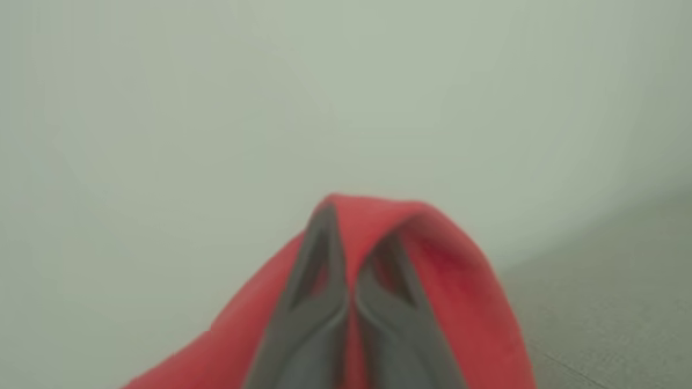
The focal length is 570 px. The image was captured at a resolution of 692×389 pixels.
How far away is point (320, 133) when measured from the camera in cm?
60.0

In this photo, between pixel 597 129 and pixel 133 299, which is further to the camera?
pixel 597 129

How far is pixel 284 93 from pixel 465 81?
24.0 cm

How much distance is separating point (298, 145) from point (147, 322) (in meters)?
0.23

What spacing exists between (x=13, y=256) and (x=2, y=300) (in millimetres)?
41

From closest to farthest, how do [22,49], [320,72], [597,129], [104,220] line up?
[22,49], [104,220], [320,72], [597,129]

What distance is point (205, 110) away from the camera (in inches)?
20.73

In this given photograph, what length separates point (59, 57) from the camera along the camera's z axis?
0.45 m

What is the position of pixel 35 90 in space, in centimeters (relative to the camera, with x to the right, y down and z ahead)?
(-24.6, -8.2, 44.8)

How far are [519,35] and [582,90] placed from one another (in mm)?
163

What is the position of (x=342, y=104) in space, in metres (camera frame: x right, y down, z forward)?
(-0.002, -0.096, 0.602)

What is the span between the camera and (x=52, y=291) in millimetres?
506

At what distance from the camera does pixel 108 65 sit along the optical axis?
469mm

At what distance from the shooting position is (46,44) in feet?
1.45

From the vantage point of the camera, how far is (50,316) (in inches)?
20.16

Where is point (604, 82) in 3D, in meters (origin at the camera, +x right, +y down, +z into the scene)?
(0.383, -0.165, 0.814)

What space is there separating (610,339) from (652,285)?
0.11m

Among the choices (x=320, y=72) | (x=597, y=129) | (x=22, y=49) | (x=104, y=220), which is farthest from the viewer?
(x=597, y=129)

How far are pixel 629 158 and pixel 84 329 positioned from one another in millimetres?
836

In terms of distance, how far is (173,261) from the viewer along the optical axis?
1.832 feet

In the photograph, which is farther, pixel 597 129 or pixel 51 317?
pixel 597 129

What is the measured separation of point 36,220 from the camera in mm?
479
